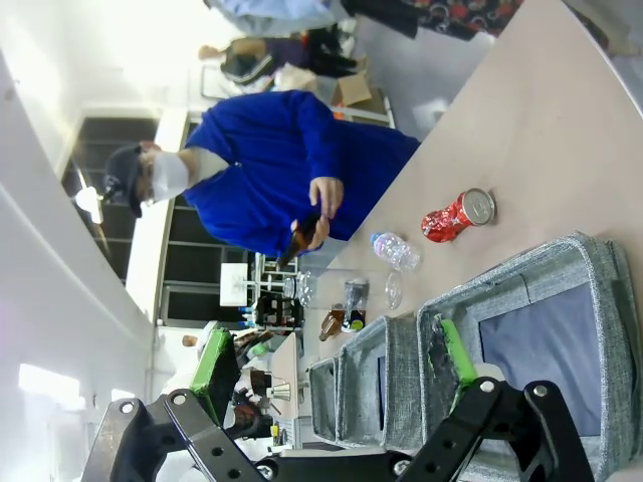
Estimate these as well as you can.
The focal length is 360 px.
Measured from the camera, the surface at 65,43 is 295.0 cm away.
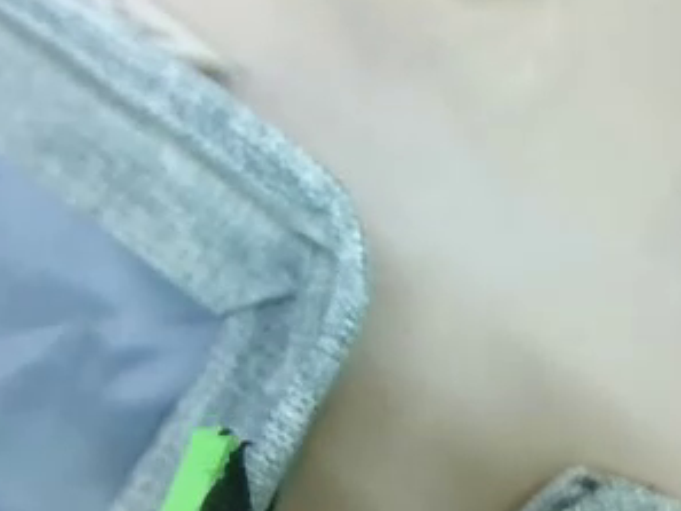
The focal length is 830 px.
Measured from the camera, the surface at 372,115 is 26.8 cm away.
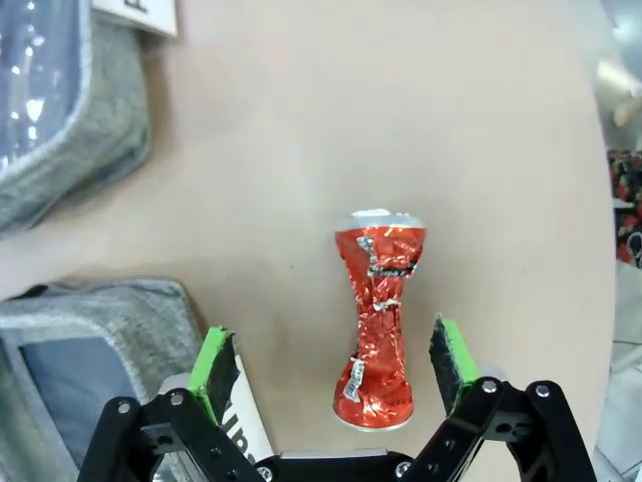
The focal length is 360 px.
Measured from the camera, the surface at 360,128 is 22.2 cm away.
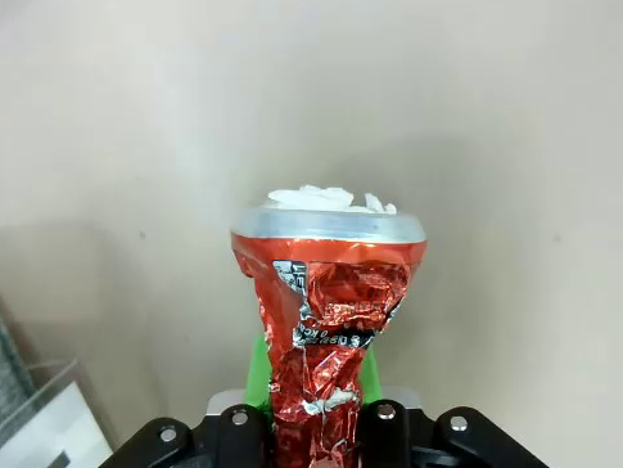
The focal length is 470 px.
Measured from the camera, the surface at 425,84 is 15.7 cm away.
